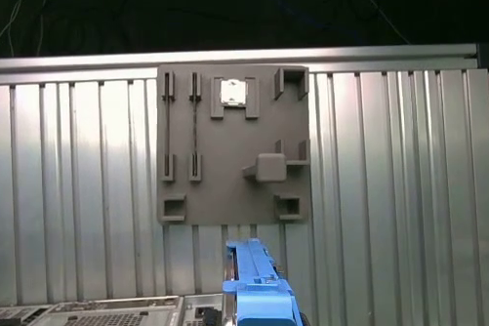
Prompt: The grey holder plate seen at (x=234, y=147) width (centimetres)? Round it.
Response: 20 cm

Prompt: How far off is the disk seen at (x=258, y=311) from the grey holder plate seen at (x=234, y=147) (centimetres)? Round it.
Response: 42 cm

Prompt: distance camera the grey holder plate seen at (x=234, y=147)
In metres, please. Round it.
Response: 0.53 m

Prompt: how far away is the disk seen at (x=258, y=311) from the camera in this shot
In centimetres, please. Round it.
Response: 12 cm

